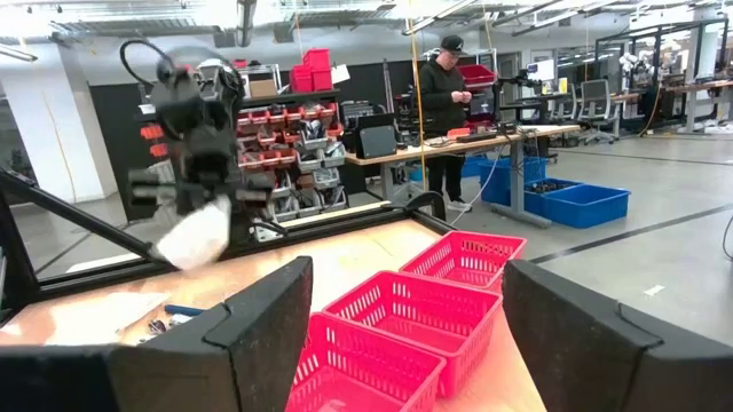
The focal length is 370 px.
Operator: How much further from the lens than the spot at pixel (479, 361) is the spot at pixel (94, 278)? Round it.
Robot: 1 foot.
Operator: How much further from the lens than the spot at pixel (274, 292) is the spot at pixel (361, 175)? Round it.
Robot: 12 feet.
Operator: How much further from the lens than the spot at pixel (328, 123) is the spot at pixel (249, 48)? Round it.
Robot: 8 feet.
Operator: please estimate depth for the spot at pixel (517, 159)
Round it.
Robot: 10 feet.
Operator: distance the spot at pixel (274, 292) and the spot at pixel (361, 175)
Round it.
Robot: 12 feet.
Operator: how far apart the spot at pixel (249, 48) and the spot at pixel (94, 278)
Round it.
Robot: 16 feet.
